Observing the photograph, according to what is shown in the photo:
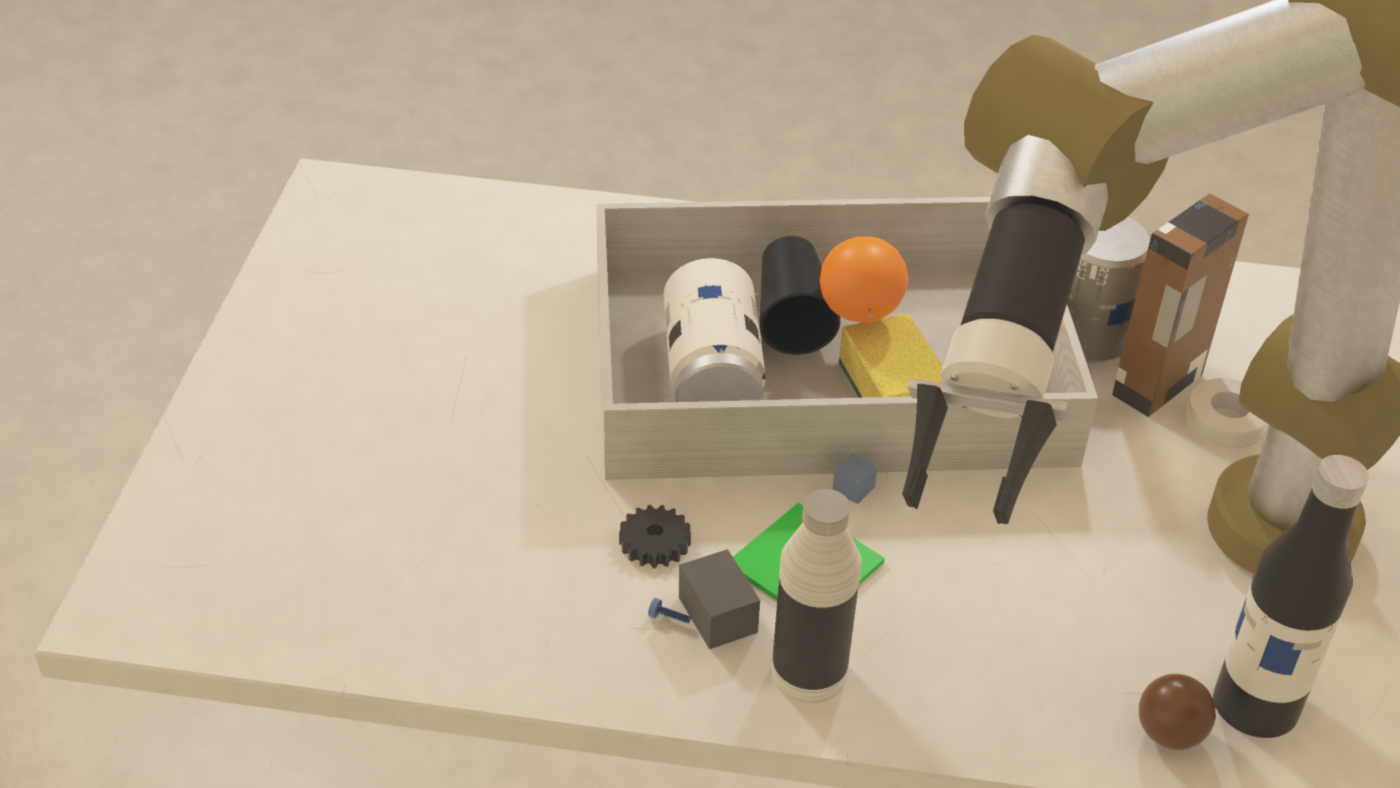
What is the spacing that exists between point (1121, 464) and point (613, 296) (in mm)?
456

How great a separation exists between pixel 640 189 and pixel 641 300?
1.408 metres

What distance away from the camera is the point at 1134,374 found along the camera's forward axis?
1477mm

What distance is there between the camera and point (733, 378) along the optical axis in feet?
4.658

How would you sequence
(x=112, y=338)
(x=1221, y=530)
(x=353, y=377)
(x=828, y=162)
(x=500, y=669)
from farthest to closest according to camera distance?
(x=828, y=162)
(x=112, y=338)
(x=353, y=377)
(x=1221, y=530)
(x=500, y=669)

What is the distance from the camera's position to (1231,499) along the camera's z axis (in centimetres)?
137.3

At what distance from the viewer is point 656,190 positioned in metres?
2.961

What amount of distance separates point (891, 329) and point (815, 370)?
7.3cm

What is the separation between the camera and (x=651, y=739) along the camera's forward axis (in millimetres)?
1242

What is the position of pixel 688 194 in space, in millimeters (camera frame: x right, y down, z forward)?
(-19, -326, 2956)

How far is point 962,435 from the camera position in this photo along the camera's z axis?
1.412 m

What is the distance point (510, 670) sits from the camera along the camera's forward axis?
1279 millimetres

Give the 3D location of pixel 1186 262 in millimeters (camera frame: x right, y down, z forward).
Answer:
(371, -100, 1380)

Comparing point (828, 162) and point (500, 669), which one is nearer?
point (500, 669)

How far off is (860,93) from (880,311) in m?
1.795

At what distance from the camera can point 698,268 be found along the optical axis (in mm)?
1493

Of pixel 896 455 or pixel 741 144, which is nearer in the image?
pixel 896 455
